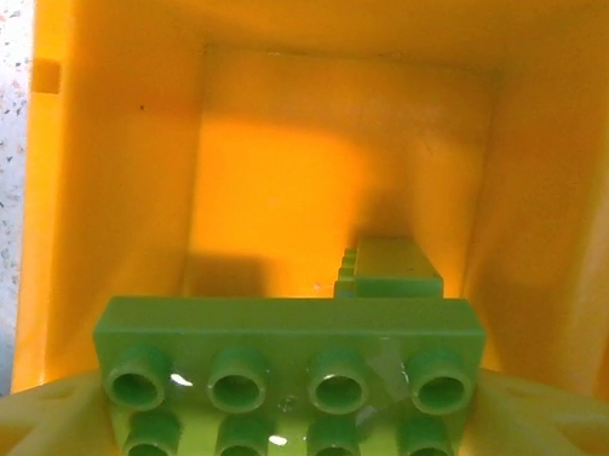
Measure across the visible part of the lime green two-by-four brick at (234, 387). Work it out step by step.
True size ≈ 6.0 cm
Endpoints: (105, 387), (474, 387)
Apparent size = 474 - 105 = 369 px
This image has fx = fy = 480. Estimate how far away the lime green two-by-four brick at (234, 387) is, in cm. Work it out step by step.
Depth = focal length * true size / apparent size = 480 * 6.0 / 369 = 7.8 cm
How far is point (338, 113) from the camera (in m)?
0.161
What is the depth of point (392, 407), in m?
0.082
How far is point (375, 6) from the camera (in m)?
0.105
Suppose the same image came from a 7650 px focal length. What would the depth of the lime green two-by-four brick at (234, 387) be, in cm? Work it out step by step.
Depth = focal length * true size / apparent size = 7650 * 6.0 / 369 = 124.4 cm
